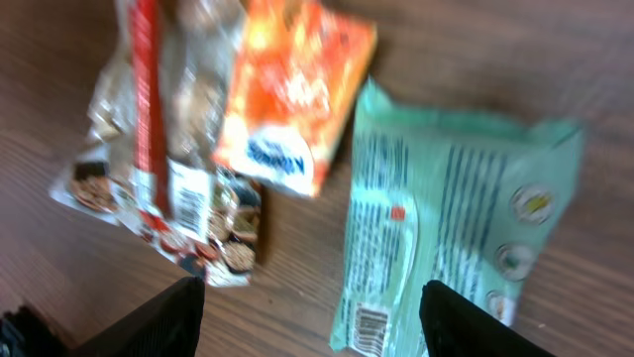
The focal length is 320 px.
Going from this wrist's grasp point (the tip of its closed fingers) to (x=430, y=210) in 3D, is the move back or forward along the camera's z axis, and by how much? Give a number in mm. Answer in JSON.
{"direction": "forward", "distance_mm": 23}

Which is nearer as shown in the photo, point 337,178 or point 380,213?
point 380,213

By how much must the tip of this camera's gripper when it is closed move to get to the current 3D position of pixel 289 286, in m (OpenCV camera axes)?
(-0.014, 0.027, 0.089)

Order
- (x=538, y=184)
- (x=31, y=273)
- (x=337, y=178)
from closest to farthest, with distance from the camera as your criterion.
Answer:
(x=538, y=184) < (x=337, y=178) < (x=31, y=273)

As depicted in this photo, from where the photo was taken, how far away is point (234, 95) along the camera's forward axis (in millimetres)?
136

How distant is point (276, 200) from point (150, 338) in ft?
0.38

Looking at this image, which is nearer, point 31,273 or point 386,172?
point 386,172

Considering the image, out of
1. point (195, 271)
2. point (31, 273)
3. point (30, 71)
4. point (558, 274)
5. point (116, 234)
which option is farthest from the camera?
point (31, 273)

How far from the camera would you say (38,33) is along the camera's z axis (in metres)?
0.28

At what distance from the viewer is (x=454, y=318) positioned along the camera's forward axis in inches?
2.90

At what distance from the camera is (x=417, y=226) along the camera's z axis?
0.12 m

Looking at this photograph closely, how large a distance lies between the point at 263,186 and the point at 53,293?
304mm

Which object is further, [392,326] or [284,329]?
[284,329]

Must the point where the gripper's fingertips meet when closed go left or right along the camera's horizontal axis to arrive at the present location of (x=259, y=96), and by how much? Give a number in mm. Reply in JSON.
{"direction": "left", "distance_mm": 23}

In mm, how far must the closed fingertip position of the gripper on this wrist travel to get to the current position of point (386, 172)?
55

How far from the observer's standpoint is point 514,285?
0.11 metres

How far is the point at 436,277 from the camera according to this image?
122 mm

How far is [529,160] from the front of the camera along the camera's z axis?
0.323 feet

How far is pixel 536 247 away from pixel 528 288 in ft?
0.12

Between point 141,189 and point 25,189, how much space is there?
0.26 m

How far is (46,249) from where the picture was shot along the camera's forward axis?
1.064 feet

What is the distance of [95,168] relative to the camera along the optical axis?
0.21m

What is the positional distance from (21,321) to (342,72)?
442 mm

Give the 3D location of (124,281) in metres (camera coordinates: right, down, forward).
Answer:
(-0.158, 0.087, 0.265)

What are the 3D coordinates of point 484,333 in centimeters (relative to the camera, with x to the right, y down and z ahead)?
(3.4, 3.1, 6.3)

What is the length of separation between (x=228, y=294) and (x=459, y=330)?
168mm

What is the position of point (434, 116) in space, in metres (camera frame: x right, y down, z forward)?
(0.044, -0.022, 0.118)
